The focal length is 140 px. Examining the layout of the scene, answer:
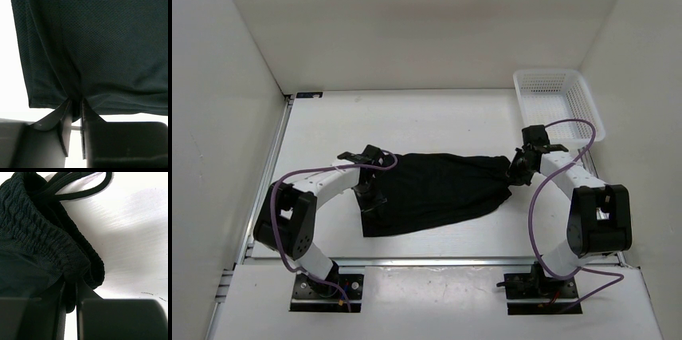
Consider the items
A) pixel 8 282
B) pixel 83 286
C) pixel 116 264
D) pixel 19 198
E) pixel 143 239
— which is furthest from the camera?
pixel 8 282

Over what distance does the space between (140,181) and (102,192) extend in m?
0.035

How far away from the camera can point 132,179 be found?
128 millimetres

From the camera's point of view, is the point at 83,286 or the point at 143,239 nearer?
the point at 83,286

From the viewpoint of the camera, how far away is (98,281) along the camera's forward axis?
0.565 feet

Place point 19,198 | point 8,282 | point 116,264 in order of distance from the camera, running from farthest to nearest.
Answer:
1. point 8,282
2. point 116,264
3. point 19,198

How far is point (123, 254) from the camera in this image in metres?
0.170

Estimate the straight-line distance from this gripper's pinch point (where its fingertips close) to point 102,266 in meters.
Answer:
0.043

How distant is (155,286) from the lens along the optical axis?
0.184 meters

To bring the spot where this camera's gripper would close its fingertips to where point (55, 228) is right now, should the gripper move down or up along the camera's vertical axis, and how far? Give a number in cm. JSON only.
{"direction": "up", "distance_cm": 4.4}

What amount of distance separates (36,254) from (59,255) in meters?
0.043

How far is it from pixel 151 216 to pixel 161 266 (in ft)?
0.208

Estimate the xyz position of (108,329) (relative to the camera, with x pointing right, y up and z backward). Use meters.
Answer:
(0.005, -0.016, -0.029)

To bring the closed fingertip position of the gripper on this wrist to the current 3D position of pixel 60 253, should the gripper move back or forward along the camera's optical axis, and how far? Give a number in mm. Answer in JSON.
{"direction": "back", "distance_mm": 20}

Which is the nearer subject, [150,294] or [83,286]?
[83,286]

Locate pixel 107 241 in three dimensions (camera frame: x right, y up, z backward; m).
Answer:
(0.028, 0.018, -0.166)

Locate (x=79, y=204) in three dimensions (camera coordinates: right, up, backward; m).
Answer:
(-0.005, 0.056, -0.152)

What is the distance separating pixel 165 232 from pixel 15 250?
0.167m

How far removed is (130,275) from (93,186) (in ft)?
0.386

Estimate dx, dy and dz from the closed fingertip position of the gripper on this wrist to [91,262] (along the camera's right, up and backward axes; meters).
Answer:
(0.021, 0.011, -0.020)

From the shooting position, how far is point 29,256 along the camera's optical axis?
0.164 meters

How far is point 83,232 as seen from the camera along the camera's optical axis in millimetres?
168

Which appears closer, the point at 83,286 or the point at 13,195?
the point at 83,286

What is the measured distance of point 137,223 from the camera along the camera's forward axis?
14.7cm

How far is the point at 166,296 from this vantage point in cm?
18.8

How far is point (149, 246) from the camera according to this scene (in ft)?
0.515

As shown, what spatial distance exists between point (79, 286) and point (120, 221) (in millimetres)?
90
